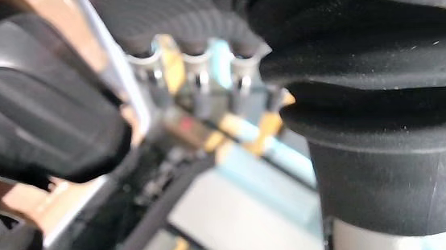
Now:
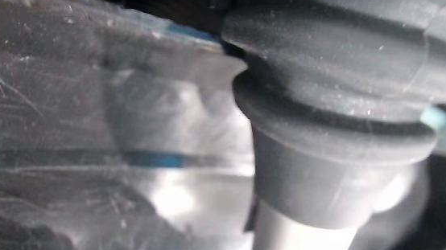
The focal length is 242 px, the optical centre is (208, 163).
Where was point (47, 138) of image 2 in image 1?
out of view
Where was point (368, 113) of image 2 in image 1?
moved
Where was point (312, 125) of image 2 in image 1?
moved
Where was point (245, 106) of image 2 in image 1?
on the gripper
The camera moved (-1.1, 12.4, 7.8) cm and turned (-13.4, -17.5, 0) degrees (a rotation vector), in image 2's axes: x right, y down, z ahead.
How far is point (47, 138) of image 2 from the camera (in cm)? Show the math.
Same point in image 1: out of view, so can't triangulate
Estimated depth ≈ 16.8 cm
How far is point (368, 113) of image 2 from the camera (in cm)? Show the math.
Same point in image 1: it moved, so can't triangulate
Estimated depth ≈ 6.5 cm
